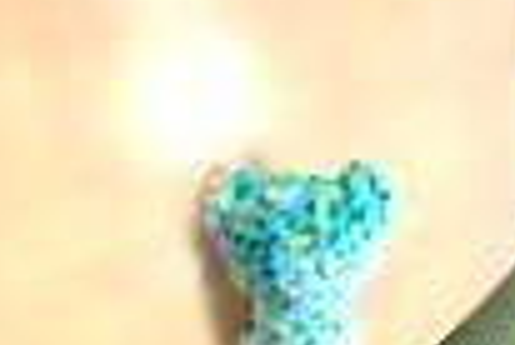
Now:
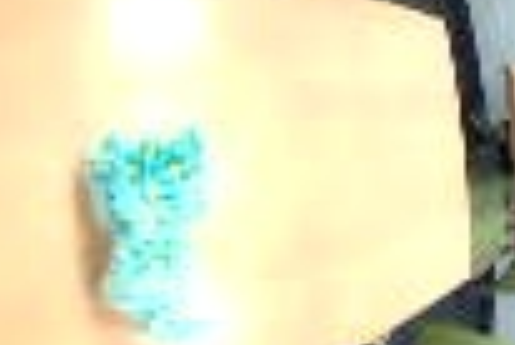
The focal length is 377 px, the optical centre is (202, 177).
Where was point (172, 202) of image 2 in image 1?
[353, 270]
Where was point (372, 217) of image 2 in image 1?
[481, 194]
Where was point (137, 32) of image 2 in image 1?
[254, 5]
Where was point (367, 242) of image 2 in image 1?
[475, 221]
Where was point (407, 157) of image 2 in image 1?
[511, 121]
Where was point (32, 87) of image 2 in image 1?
[122, 109]
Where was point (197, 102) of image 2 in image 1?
[331, 95]
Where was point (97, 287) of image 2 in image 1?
[228, 342]
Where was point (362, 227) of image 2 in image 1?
[473, 207]
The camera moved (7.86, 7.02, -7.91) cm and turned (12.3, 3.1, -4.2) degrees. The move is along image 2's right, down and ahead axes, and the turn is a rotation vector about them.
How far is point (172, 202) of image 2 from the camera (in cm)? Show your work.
In image 1: (353, 270)
Lens distortion: too large to triangulate
Depth ≈ 24.5 cm
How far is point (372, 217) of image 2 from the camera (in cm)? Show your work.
In image 1: (481, 194)
Lens distortion: too large to triangulate
Depth ≈ 44.7 cm
